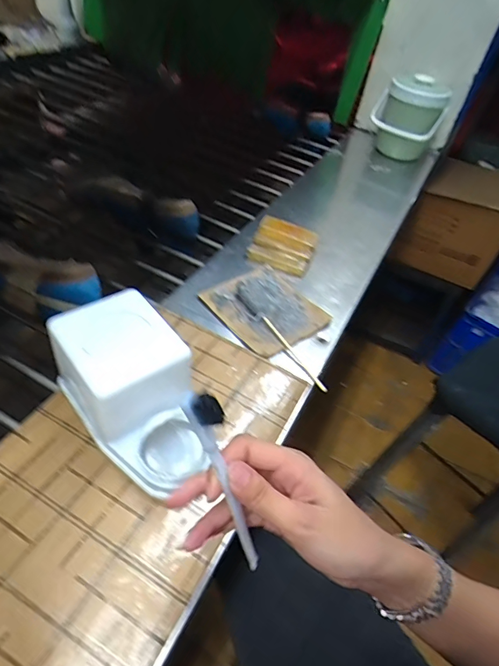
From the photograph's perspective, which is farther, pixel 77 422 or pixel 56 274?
pixel 56 274

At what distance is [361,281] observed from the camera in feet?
2.332

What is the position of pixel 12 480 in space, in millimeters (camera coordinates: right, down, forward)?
(-220, 136, 394)

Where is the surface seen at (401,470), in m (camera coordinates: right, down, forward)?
(0.474, 0.427, 1.323)

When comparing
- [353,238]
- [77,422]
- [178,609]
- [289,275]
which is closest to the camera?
[178,609]

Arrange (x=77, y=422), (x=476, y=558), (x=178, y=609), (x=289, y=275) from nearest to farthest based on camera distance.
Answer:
(x=178, y=609) < (x=77, y=422) < (x=289, y=275) < (x=476, y=558)

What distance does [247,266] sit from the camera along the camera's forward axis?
68.4 cm

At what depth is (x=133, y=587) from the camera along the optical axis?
0.349 metres

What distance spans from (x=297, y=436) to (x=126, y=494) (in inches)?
40.33

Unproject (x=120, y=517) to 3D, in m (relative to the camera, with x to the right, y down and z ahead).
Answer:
(-0.117, 0.167, 0.385)

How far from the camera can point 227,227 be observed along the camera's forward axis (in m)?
0.848

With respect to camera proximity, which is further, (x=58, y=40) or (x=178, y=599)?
(x=58, y=40)

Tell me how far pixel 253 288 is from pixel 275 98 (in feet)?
2.737

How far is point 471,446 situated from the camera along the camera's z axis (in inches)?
54.86

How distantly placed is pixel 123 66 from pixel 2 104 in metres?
0.452

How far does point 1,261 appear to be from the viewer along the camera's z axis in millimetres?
568

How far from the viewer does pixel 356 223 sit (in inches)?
34.54

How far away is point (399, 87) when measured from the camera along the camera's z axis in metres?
1.019

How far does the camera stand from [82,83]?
1.319 m

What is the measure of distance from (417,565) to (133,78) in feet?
5.138

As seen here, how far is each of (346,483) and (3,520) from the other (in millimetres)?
1153

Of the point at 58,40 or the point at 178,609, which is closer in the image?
the point at 178,609

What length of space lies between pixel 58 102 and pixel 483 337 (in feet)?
5.234
